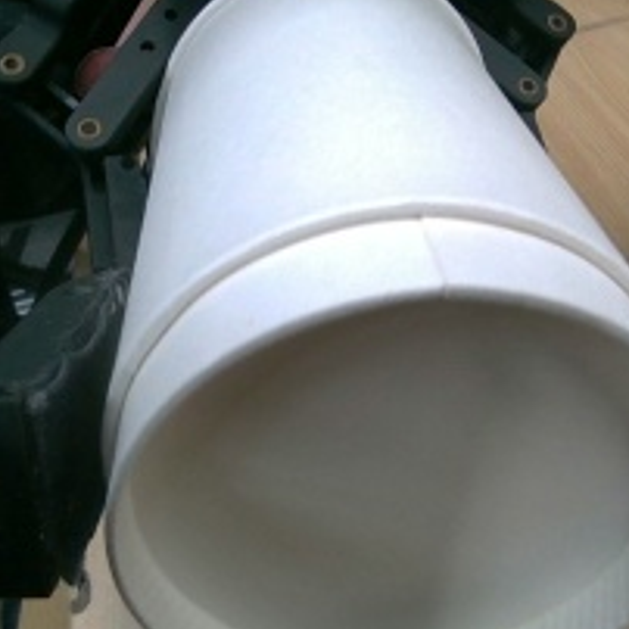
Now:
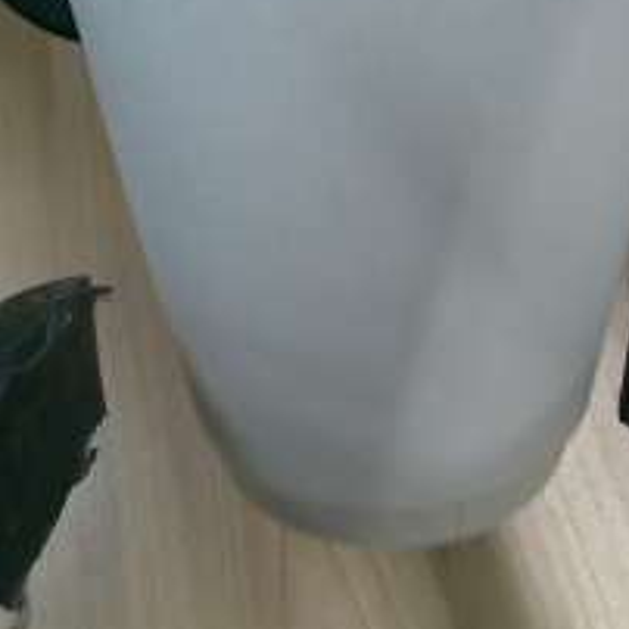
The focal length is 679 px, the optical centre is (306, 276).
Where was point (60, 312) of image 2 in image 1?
on the gripper
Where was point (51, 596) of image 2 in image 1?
out of view
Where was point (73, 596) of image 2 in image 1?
out of view
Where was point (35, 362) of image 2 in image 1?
on the gripper
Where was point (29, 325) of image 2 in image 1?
on the gripper
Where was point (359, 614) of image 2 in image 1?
out of view
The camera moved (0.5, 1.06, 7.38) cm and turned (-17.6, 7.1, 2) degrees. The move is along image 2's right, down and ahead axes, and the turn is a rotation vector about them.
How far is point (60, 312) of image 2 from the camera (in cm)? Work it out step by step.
Match in image 1: it moves with the camera, so can't triangulate
Depth ≈ 8.4 cm
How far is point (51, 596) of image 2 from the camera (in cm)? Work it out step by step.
Match in image 1: out of view, so can't triangulate
Depth ≈ 15.5 cm
